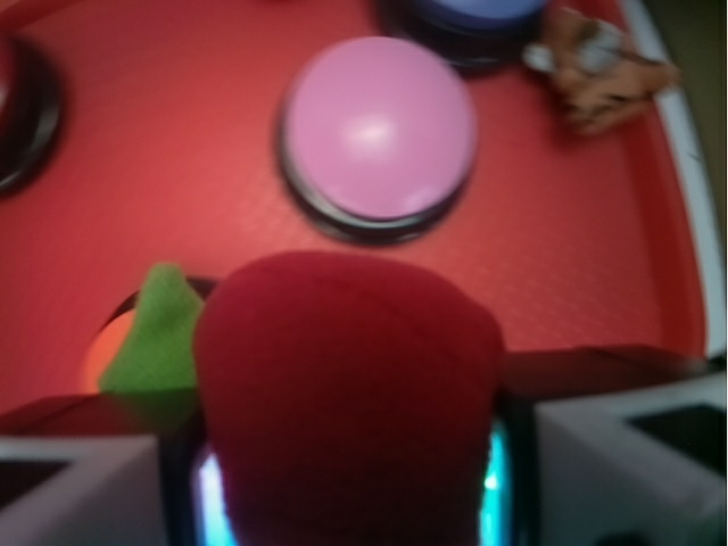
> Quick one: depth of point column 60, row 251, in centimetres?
17.4
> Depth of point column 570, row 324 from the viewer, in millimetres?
183
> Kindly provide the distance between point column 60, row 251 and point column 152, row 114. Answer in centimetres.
8.0
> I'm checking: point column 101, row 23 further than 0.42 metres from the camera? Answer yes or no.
no
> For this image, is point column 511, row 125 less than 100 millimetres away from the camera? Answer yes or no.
no
